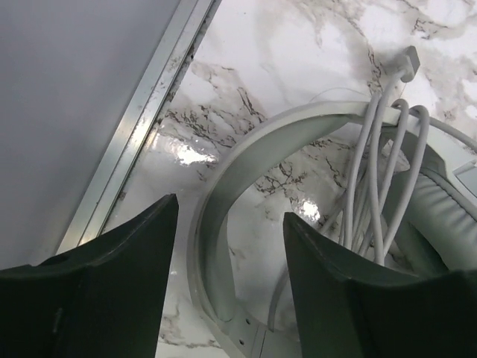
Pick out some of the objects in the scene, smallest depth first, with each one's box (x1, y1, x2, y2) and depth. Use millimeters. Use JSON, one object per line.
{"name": "gray cable", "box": [368, 70, 405, 266], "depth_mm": 141}
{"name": "gray cable", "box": [384, 106, 430, 255], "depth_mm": 141}
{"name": "gray headphones", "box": [187, 102, 477, 358], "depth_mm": 147}
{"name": "gray cable", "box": [429, 118, 477, 153], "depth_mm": 156}
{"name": "gray cable", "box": [318, 192, 345, 235], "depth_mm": 217}

